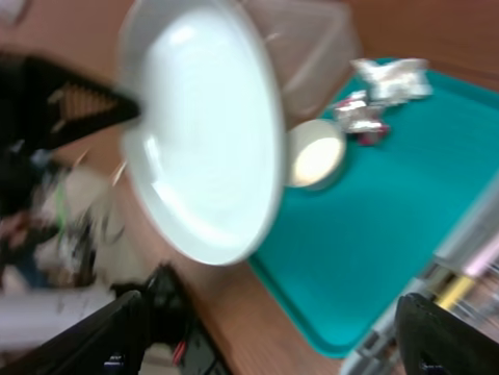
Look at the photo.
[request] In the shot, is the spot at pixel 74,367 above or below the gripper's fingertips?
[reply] The spot at pixel 74,367 appears below the gripper's fingertips in the shot.
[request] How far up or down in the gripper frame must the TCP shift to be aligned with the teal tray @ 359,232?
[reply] Shift 19.2cm down.
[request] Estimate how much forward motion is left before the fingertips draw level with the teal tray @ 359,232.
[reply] About 34.4cm, forward only.
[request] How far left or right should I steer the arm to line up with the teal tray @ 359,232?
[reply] About 12.4cm right.
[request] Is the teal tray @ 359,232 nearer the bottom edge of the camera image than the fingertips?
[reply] No.
